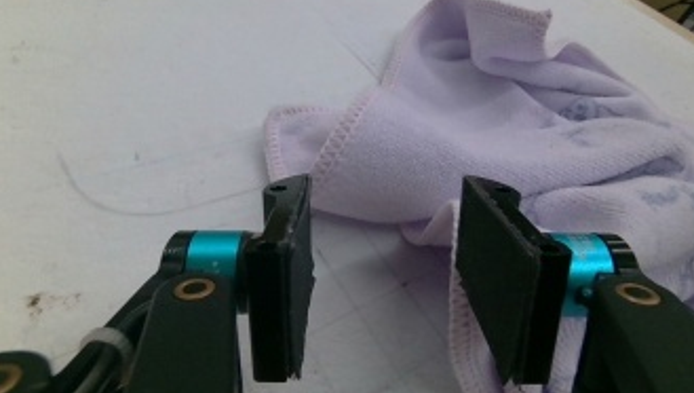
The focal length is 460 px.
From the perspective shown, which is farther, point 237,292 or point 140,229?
point 140,229

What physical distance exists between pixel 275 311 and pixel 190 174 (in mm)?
100

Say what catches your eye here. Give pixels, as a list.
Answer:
- stitched hem (336, 144)

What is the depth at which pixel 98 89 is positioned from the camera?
17.7 centimetres

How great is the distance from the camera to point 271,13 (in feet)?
0.810

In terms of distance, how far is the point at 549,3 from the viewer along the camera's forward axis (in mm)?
367

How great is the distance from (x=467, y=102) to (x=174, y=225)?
0.474 ft

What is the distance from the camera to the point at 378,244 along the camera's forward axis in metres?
0.160

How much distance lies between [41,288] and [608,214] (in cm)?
17.1

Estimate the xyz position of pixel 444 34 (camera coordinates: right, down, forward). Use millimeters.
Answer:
(50, -84, 238)

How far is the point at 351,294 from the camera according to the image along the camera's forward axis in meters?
0.144

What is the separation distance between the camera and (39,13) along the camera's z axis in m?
0.199

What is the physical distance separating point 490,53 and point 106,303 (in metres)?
0.192

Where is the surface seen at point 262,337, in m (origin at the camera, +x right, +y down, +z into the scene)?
(-0.014, 0.023, 0.076)

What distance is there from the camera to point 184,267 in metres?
0.077

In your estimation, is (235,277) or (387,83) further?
(387,83)

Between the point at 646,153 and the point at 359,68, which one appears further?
the point at 359,68

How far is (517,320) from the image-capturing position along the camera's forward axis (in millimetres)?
76
